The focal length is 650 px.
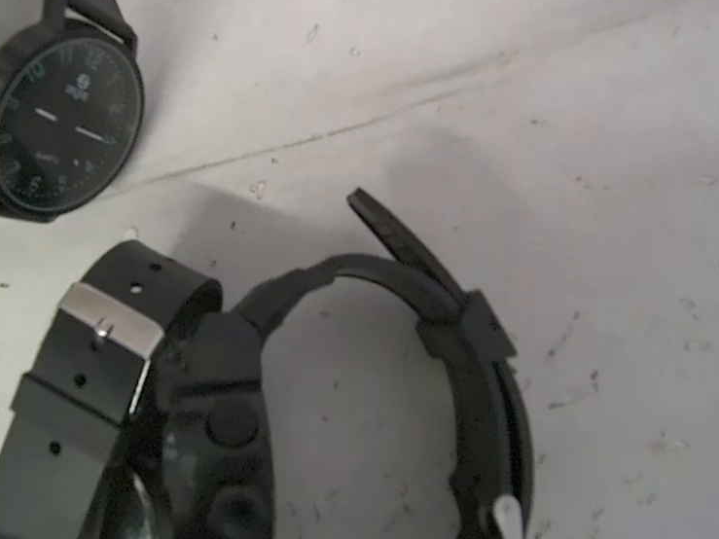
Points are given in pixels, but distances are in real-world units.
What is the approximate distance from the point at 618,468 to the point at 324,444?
60 mm

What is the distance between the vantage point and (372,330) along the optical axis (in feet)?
0.48

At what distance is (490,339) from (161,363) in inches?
2.32

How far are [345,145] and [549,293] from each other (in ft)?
0.18

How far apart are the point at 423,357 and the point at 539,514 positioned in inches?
1.44

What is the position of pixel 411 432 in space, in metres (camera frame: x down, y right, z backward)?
(0.032, 0.010, -0.146)

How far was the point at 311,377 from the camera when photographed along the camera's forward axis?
0.15 m

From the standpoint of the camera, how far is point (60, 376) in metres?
0.12

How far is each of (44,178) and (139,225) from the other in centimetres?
2.5

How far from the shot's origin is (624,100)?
0.15 metres

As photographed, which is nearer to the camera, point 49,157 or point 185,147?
point 49,157

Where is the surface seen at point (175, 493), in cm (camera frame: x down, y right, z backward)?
(3.1, -2.8, -9.8)

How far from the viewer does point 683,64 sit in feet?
0.50

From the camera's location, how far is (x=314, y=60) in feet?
0.50

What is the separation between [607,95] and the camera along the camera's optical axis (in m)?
0.15

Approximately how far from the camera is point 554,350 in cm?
14.7

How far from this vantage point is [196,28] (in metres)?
0.15

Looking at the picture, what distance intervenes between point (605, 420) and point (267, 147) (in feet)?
0.30

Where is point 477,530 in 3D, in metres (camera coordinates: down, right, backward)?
(0.045, 0.021, -0.131)

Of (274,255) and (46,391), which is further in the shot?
(274,255)

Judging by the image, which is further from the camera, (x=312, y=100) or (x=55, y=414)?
(x=312, y=100)
